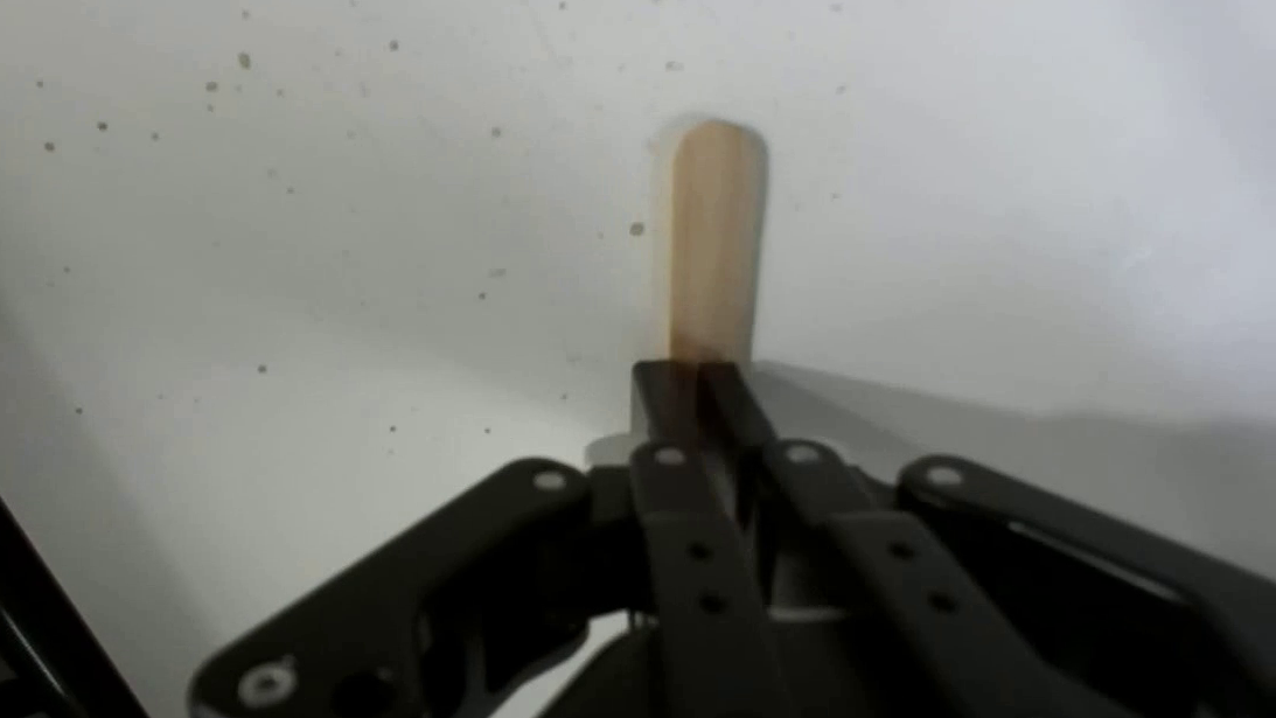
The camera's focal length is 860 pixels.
- Give an estimate of the overall length of the pale tan wooden fork seen at (716, 235). Answer in cm.
- 4.6 cm
- I'm curious how wide the pale tan wooden fork seen at (716, 235) is. Answer in cm.
- 1.7 cm
